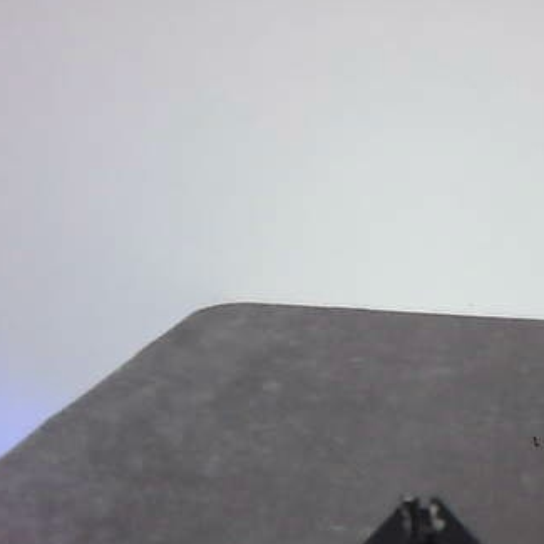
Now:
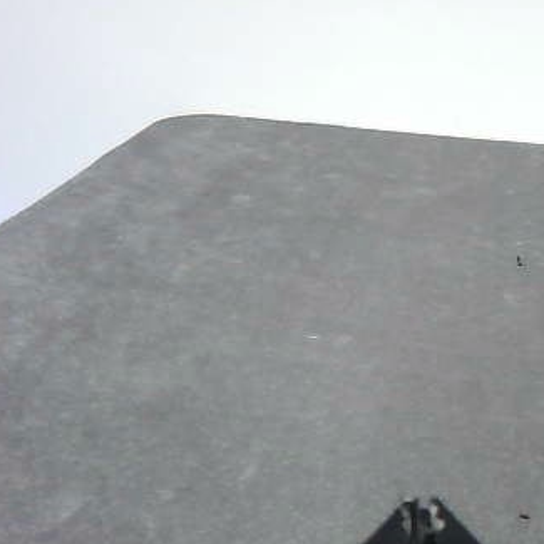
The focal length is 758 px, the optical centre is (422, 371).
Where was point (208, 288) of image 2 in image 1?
[238, 480]
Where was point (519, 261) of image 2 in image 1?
[535, 442]
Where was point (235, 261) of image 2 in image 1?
[264, 451]
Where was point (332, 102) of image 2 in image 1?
[356, 289]
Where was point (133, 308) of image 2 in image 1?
[167, 504]
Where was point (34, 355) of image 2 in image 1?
out of view
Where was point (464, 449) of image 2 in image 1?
out of view
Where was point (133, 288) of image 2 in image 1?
[168, 482]
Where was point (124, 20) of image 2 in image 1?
[169, 225]
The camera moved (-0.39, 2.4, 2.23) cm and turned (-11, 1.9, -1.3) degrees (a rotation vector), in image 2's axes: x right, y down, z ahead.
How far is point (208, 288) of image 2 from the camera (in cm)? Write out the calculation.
Same point in image 1: (238, 480)
Lens distortion: small
Without the rotation = (238, 480) rotated by (11, -1.9, 1.3) degrees = (212, 330)
Parallax in y = 330 − 288 = 42 px
Pixels from centre = 330 − 371 = -41 px
Depth = (focal length × move down − pixels from centre × move ahead) ÷ parallax = (758 × 2.4 − (-41) × 2.23) ÷ 42 = (1819.2 − (-91.43)) ÷ 42 = 1910.63 ÷ 42 = 45.5 cm
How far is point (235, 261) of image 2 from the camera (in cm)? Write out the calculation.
Same point in image 1: (264, 451)
Lens distortion: small
Without the rotation = (264, 451) rotated by (11, -1.9, 1.3) degrees = (238, 301)
Parallax in y = 301 − 261 = 40 px
Pixels from centre = 301 − 371 = -70 px
Depth = (focal length × move down − pixels from centre × move ahead) ÷ parallax = (758 × 2.4 − (-70) × 2.23) ÷ 40 = (1819.2 − (-156.1)) ÷ 40 = 1975.3 ÷ 40 = 49.4 cm
